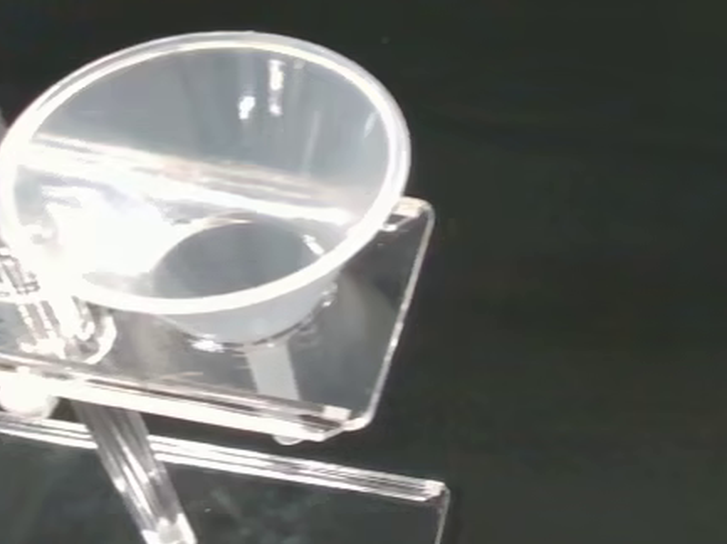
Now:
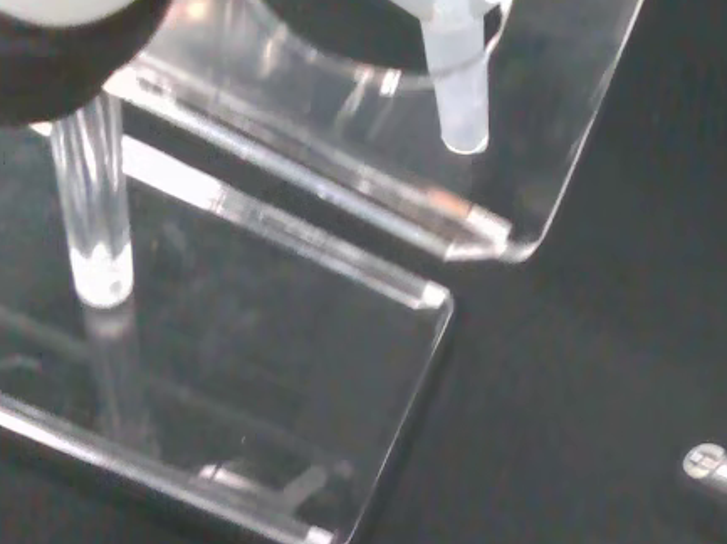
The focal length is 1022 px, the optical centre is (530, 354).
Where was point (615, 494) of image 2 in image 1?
out of view
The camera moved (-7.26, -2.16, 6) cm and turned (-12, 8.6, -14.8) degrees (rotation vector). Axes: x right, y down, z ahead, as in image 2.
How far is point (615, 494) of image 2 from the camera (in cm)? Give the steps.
Match in image 1: out of view, so can't triangulate
Depth by eye: about 34.1 cm
